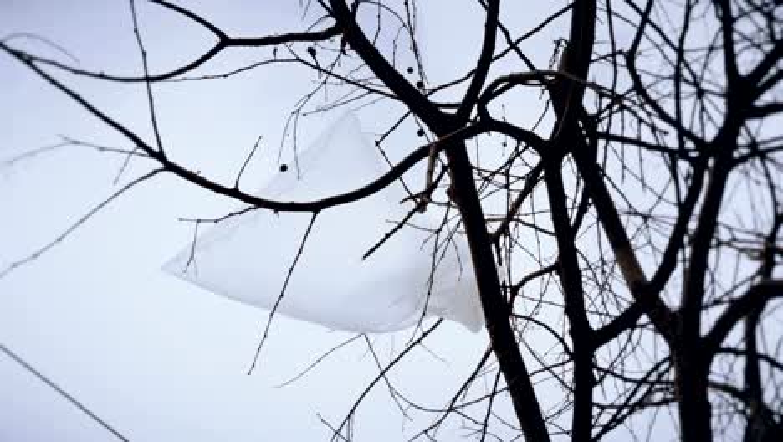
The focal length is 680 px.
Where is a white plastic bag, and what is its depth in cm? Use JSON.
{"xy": [335, 248], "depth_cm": 101.0}
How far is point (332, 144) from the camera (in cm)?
106.7
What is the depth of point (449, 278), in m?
1.034
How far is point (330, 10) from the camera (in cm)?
92.6
